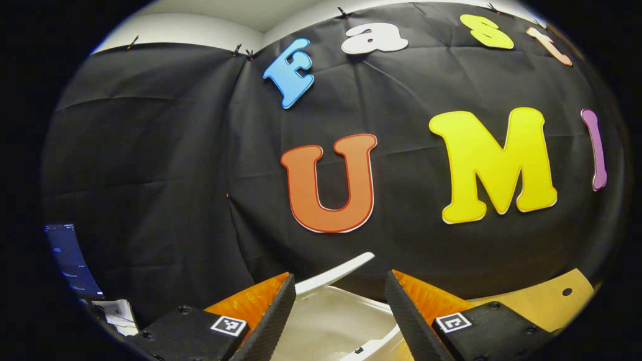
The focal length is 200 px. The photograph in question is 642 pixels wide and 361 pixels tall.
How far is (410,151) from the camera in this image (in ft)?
1.435

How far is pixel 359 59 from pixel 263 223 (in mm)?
696

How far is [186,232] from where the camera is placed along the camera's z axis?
578 mm

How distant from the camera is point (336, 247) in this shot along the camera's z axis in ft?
1.724

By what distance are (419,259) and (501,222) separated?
0.768 feet

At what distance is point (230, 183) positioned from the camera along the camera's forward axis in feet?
2.275

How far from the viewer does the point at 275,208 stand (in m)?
0.621

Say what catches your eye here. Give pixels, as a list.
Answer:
- white desktop bin (334, 343)
- screen (71, 260)

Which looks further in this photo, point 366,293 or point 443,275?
point 366,293

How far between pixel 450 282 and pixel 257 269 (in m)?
0.648

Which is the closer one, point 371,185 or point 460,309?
point 460,309

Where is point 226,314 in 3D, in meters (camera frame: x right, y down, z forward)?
(-0.054, 0.079, 0.075)

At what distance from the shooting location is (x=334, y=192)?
53.6cm

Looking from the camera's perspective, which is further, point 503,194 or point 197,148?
point 197,148

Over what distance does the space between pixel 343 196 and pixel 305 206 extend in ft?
0.407

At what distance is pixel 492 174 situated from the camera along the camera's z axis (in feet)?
1.067

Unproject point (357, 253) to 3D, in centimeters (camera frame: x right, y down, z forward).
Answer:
(9.5, 22.4, 49.7)

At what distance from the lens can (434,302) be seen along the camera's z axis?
78 millimetres
